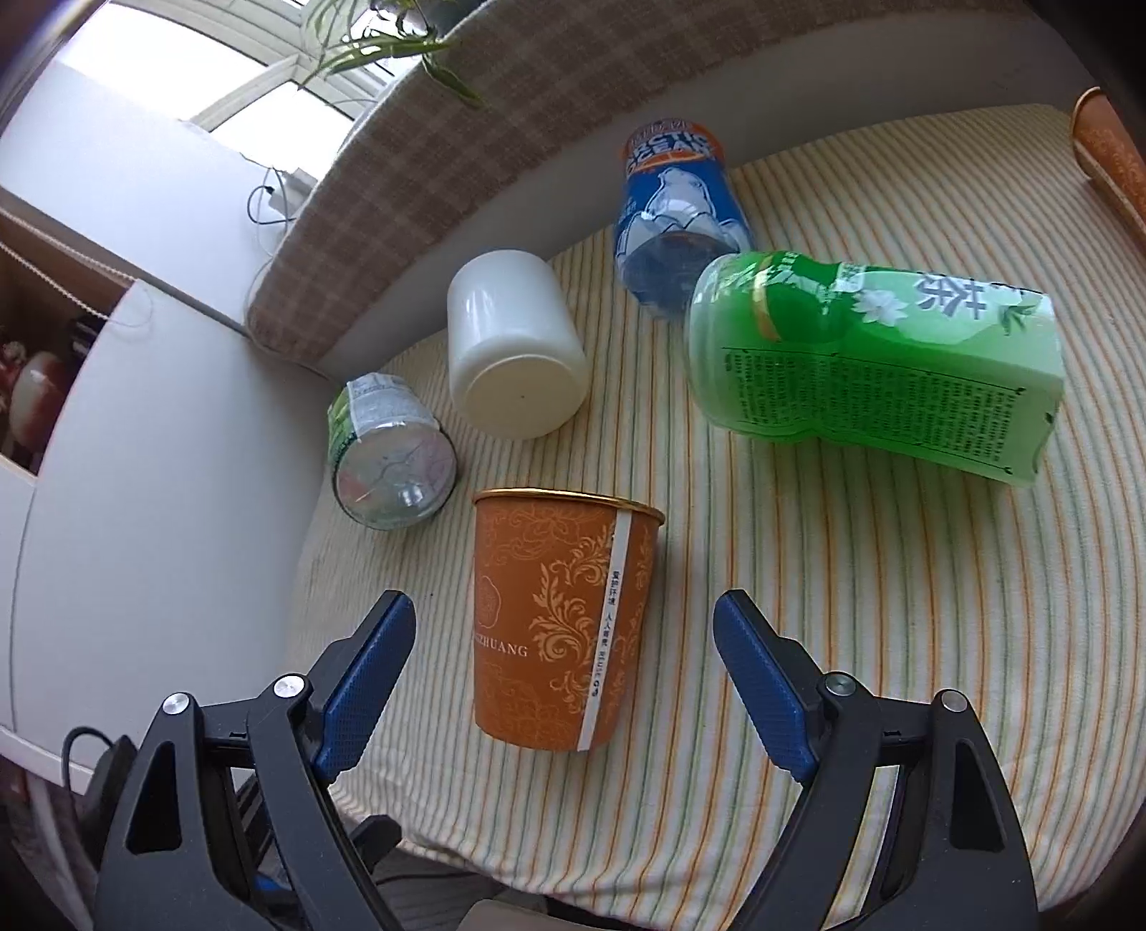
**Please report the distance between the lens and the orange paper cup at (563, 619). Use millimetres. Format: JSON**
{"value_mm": 121}

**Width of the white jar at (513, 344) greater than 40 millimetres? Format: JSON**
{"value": true}

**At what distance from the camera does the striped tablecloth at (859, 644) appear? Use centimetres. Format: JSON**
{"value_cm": 10.8}

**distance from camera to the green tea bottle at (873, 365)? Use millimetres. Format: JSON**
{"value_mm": 88}

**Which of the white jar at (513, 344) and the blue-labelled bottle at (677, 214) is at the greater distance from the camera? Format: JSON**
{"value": "white jar"}

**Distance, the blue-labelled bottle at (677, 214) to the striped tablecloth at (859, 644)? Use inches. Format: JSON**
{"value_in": 6.6}

